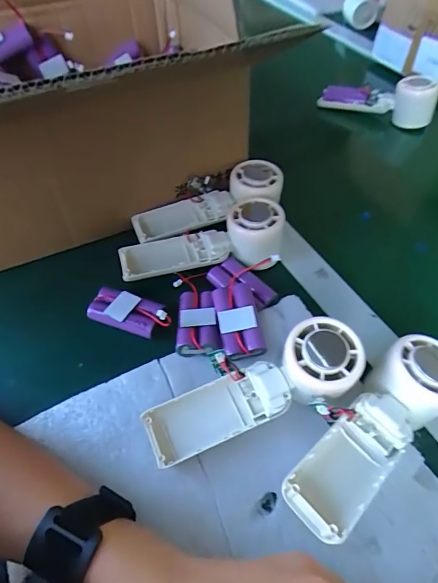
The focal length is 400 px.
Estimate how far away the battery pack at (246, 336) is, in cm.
35.0
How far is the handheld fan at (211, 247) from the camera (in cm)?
39.8
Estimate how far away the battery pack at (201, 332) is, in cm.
35.8
